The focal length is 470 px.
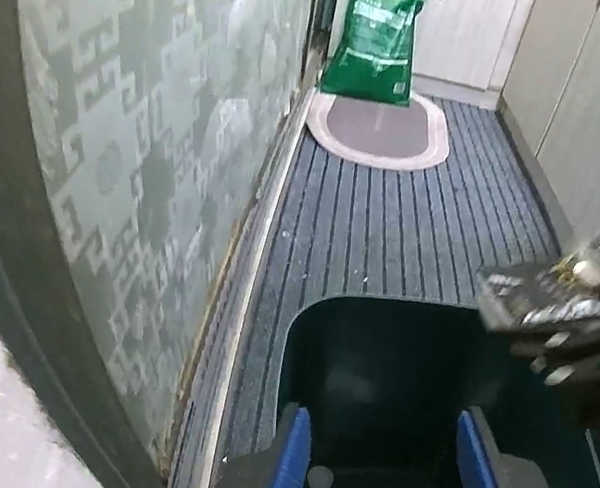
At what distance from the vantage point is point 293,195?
3.128ft

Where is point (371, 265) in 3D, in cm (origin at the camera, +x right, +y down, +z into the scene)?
(12.4, 3.8, 81.6)

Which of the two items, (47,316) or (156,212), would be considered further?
(156,212)

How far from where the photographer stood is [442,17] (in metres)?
1.29

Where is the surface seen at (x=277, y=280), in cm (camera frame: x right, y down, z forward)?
(-3.8, 5.9, 77.0)

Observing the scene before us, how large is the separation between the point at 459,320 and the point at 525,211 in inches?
30.16

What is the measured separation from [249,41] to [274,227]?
1.405ft

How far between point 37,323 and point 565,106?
44.37 inches

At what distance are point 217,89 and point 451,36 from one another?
1.19 meters

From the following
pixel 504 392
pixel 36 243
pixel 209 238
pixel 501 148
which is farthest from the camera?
pixel 501 148

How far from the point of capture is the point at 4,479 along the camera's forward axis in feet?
0.30

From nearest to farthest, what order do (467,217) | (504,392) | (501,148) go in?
(504,392) < (467,217) < (501,148)

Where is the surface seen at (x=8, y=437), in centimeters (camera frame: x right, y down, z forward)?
(-7.8, 4.6, 9.7)

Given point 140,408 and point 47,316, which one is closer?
point 47,316

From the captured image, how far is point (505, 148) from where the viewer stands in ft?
4.12

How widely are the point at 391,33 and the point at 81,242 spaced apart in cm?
126.5

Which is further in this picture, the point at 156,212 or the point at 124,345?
the point at 156,212

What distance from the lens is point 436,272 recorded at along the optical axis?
82.0 cm

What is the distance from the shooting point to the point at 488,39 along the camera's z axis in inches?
51.58

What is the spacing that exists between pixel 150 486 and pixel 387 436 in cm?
28.1

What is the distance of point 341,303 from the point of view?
363 millimetres

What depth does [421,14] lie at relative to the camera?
1298 mm

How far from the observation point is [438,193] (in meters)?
1.02
